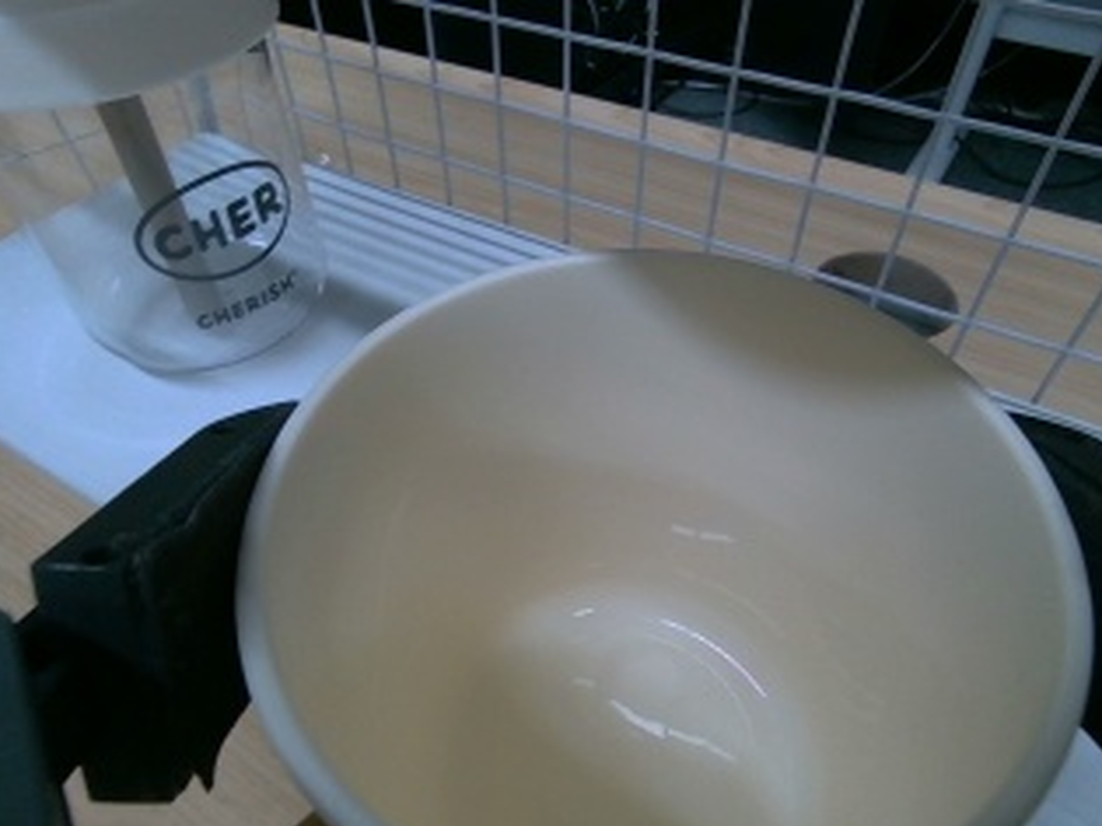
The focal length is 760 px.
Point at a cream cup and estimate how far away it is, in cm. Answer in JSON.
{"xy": [655, 561], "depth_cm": 12.0}
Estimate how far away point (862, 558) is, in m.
0.097
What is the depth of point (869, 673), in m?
0.094
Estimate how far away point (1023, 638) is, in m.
0.074
